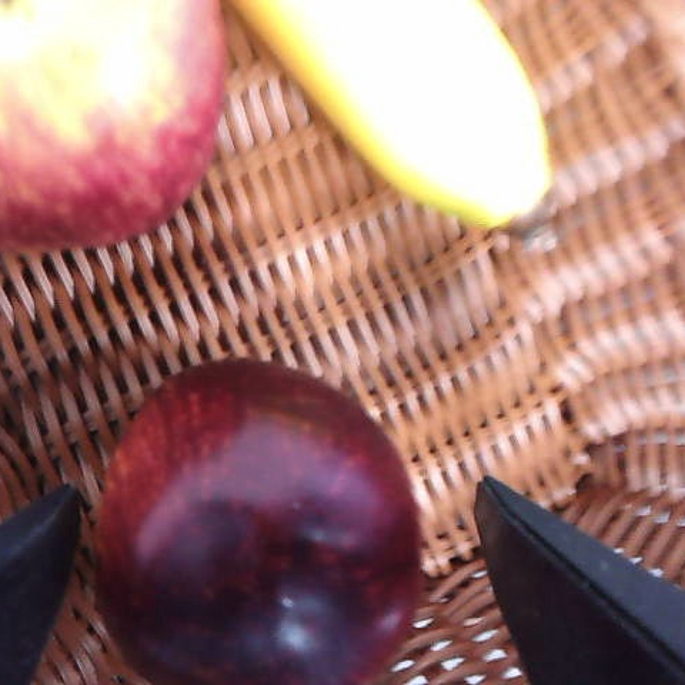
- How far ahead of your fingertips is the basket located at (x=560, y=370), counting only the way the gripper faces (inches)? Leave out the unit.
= 2.0
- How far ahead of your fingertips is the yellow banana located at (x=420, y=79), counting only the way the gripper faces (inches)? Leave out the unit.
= 1.4
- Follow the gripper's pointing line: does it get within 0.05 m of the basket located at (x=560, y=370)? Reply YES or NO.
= NO
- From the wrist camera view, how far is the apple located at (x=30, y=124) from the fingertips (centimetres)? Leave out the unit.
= 7.8
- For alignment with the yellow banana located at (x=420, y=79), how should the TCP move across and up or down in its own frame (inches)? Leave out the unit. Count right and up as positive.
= [1.1, 2.9]
